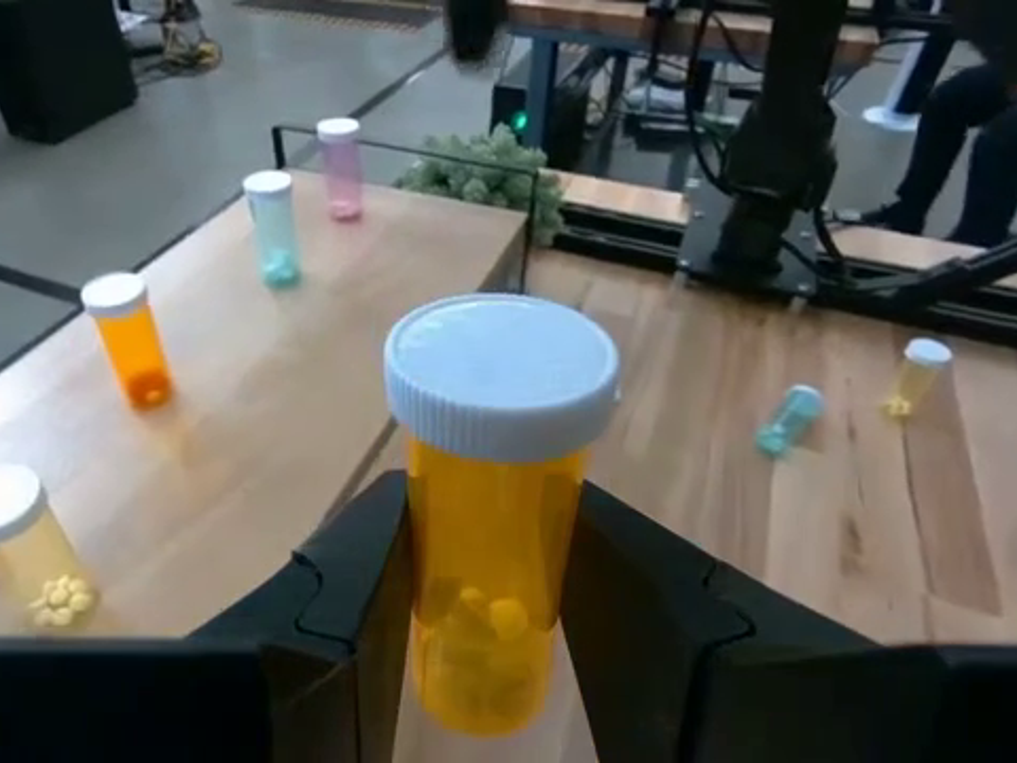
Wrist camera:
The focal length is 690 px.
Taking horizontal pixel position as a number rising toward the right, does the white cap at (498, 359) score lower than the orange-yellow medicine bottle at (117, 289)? No.
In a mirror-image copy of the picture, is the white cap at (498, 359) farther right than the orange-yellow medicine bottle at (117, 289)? No.
